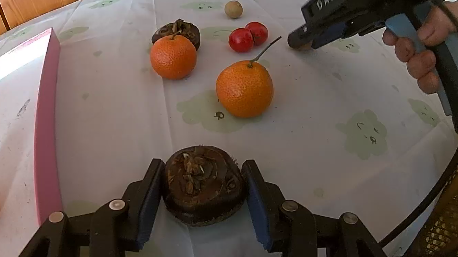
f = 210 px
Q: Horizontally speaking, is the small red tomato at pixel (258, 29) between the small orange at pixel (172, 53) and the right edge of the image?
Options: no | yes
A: yes
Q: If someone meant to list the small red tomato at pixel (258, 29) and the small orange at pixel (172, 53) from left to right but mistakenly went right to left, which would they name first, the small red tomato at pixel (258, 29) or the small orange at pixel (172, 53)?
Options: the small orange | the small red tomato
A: the small red tomato
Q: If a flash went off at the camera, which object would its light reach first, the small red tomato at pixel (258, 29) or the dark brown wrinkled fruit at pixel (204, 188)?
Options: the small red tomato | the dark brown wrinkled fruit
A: the dark brown wrinkled fruit
